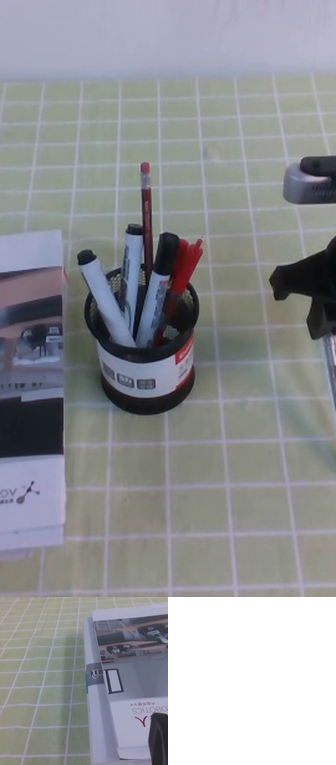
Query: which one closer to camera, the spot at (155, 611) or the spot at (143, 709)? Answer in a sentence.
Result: Between the spot at (143, 709) and the spot at (155, 611), the nearer to the camera turns out to be the spot at (143, 709).
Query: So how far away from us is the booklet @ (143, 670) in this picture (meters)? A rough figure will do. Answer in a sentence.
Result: Relative to the camera, the booklet @ (143, 670) sits at a depth of 0.27 m.
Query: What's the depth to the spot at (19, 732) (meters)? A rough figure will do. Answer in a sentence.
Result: In this image, the depth of the spot at (19, 732) is roughly 0.28 m.
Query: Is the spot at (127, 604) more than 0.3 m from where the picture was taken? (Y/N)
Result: Y
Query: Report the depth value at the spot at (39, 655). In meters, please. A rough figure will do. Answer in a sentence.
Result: From the lens, the spot at (39, 655) is about 0.41 m away.
